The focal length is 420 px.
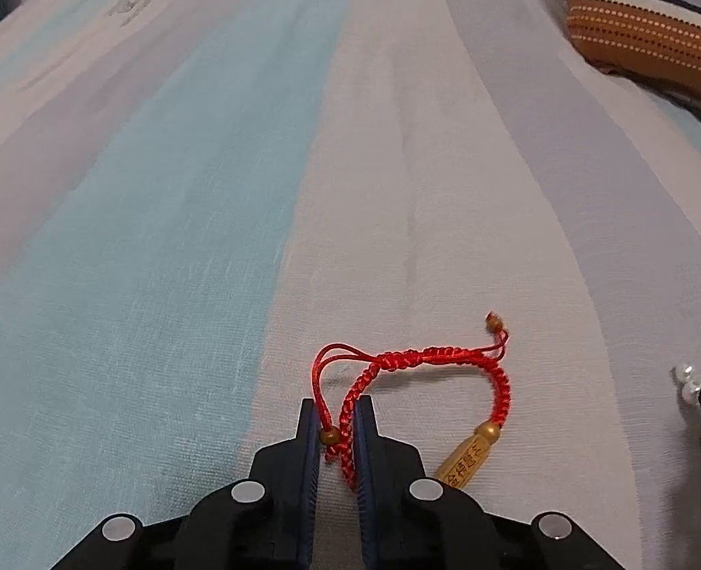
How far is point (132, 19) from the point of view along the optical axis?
1.587 ft

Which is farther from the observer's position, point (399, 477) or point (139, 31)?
point (139, 31)

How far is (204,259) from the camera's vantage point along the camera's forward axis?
0.180 meters

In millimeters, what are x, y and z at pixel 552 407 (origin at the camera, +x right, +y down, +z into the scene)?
(78, 45, 141)

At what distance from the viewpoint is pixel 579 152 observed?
0.921ft

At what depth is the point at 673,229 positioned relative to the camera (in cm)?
23.2

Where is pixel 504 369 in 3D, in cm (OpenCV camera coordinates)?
(6.0, 3.2, 15.1)

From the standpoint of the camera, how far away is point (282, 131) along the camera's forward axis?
259 mm

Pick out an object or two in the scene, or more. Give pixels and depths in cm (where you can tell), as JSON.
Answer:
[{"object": "striped bedsheet", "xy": [175, 248], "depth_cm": 18.4}, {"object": "gold charm", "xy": [463, 461], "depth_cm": 12.0}, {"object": "red braided bracelet", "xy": [500, 385]}]

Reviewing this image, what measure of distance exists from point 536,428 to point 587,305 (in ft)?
0.244

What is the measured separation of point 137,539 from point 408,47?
458mm

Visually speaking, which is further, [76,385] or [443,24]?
[443,24]

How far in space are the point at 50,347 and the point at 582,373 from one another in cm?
22.6

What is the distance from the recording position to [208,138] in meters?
0.252

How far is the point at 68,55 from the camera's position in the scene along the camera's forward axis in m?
0.414

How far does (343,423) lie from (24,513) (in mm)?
124

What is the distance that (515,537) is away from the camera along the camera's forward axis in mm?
65

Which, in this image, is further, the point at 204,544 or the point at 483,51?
the point at 483,51
